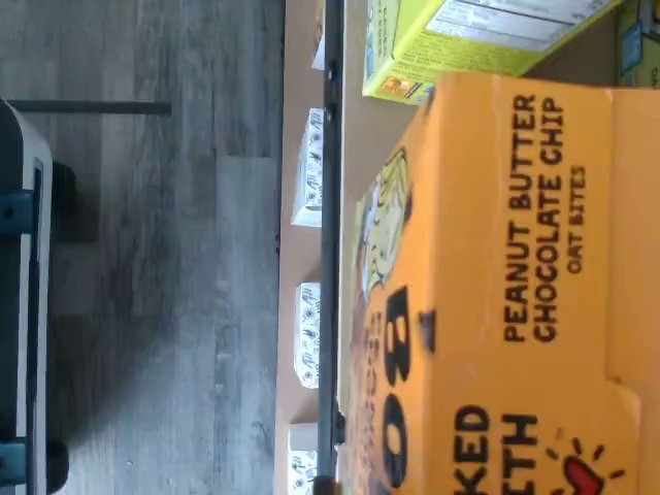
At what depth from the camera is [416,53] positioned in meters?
0.22

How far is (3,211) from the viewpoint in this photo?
597mm

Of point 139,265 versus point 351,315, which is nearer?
point 351,315

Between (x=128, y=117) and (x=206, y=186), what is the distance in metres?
0.16

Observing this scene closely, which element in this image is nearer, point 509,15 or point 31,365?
point 509,15

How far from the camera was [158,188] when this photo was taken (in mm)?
968

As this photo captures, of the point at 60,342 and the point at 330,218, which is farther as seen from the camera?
the point at 60,342

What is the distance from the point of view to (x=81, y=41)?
972 mm

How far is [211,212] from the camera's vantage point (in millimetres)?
976

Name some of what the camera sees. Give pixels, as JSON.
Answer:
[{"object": "orange box", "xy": [515, 289]}]

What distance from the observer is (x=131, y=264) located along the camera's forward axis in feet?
3.13

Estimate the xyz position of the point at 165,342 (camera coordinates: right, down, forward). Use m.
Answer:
(-0.265, 0.128, 0.952)

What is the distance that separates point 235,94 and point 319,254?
0.986 feet

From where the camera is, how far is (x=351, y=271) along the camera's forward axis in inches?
10.08

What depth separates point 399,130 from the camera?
26.9 centimetres

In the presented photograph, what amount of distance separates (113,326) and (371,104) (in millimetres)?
782

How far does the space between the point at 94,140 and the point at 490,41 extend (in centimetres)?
87.9

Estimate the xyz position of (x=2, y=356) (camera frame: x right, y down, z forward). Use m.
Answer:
(-0.329, 0.095, 0.612)
